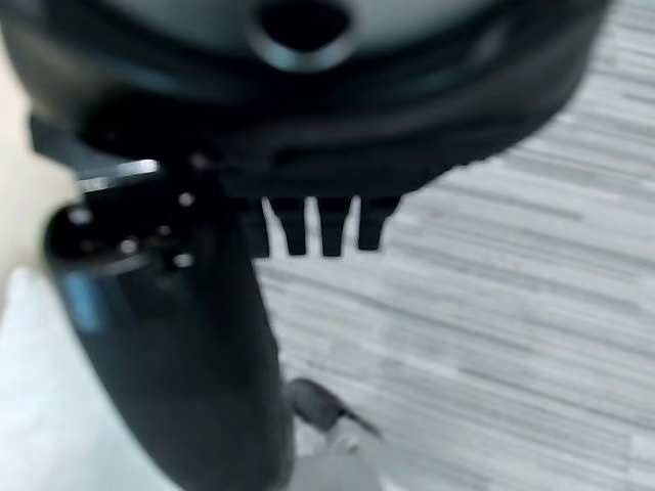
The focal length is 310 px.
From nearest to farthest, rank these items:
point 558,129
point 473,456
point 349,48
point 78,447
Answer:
point 349,48
point 78,447
point 473,456
point 558,129

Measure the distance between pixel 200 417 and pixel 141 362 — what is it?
0.021m

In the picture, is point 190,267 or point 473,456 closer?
point 190,267

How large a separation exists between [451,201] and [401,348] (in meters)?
0.332

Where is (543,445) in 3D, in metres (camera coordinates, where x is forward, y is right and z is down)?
(0.496, 0.349, 0.304)

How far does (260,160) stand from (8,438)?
0.391 meters

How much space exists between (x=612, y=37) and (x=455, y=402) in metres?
1.002

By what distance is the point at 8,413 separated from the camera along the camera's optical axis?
0.278 meters

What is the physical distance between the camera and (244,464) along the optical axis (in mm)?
87

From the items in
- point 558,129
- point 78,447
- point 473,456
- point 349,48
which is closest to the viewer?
point 349,48

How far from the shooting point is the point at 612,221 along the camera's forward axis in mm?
616

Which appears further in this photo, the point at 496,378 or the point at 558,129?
the point at 558,129

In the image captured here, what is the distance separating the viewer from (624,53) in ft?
2.493

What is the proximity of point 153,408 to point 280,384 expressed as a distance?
3.3 centimetres

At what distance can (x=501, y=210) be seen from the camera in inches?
25.49

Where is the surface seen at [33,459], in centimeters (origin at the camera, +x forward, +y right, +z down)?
(27.7, -26.8, 18.6)

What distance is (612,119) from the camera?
2.288 feet

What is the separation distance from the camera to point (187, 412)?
0.073 meters

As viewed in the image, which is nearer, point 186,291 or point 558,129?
point 186,291

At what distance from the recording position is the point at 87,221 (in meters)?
0.061

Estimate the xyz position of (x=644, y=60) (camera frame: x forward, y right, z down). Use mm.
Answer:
(747, 791, -487)

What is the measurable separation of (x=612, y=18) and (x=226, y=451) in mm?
1276

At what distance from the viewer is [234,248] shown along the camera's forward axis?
6.9 centimetres
